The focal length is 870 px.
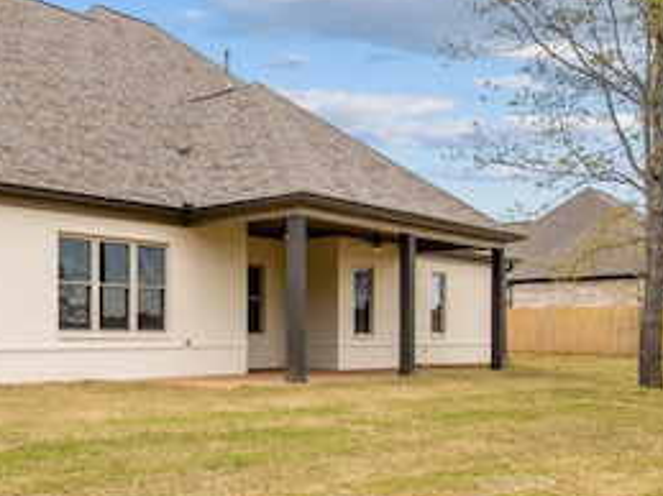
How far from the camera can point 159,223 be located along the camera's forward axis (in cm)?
1599

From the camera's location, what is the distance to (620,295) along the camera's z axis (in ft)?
133

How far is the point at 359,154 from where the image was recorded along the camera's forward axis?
20.7m

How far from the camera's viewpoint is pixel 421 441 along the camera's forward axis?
896cm

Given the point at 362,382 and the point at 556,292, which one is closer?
the point at 362,382

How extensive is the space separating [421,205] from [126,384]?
27.1ft

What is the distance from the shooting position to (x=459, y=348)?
23.9 m

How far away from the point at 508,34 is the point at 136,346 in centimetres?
935

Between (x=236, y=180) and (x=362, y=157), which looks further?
(x=362, y=157)

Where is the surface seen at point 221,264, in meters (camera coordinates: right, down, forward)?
(-2.18, 0.32, 17.21)

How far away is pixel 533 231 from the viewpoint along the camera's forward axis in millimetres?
46135

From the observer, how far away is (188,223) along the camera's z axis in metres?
16.4

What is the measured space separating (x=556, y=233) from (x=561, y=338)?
35.7 feet

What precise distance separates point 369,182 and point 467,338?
739cm

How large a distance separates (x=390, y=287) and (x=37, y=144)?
945 cm

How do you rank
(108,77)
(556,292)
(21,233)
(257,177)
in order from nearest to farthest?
1. (21,233)
2. (257,177)
3. (108,77)
4. (556,292)

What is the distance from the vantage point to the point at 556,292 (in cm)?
4214

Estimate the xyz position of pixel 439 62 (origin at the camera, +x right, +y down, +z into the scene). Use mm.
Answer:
(1951, -3562, 18364)

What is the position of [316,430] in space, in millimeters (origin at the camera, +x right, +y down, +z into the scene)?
(-169, 1926, 9205)

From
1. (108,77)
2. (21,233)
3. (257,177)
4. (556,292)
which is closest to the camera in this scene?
(21,233)

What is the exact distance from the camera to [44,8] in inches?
774

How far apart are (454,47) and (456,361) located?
875 centimetres

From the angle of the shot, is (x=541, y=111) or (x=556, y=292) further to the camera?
(x=556, y=292)
